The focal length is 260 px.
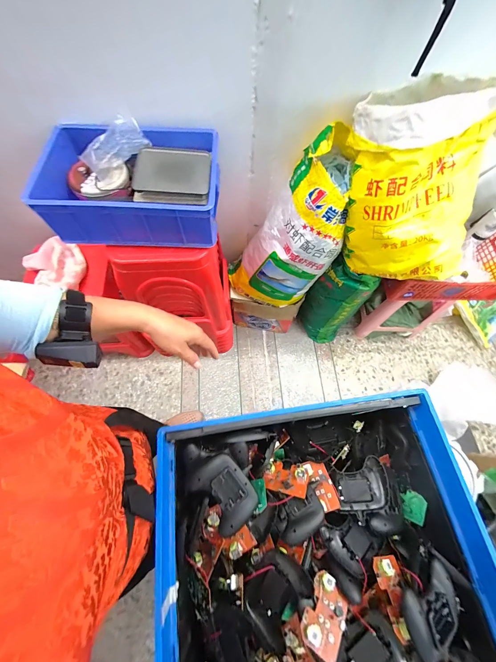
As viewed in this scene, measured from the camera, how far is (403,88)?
681mm

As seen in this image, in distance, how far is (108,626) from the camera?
0.99 metres

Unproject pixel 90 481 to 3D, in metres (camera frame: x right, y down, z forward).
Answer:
(-0.130, 0.124, 0.212)

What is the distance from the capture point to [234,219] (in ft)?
3.52

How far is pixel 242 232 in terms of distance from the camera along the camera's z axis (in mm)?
1133

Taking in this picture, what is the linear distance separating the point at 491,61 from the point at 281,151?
0.58 metres

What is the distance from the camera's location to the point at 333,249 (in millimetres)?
859

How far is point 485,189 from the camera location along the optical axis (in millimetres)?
1023

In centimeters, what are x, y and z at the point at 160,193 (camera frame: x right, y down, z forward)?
(-21.0, -33.1, 61.7)

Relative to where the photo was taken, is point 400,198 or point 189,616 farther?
point 400,198

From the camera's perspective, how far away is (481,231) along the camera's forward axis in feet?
3.38

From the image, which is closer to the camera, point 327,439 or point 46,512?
point 46,512

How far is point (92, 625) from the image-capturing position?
0.20 metres

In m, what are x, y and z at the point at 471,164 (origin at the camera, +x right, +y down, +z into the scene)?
(0.610, -0.455, 0.699)

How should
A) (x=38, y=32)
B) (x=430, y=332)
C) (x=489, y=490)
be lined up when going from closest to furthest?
(x=38, y=32) < (x=489, y=490) < (x=430, y=332)

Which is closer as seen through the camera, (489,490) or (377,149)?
(377,149)

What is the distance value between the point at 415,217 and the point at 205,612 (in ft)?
3.31

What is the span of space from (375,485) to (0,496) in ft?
1.84

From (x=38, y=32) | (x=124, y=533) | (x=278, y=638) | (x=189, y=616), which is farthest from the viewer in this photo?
(x=38, y=32)

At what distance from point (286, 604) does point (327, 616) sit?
6.5 cm

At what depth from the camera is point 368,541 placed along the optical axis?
0.47m

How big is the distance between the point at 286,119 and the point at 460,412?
53.44 inches

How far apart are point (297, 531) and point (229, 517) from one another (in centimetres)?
12.3
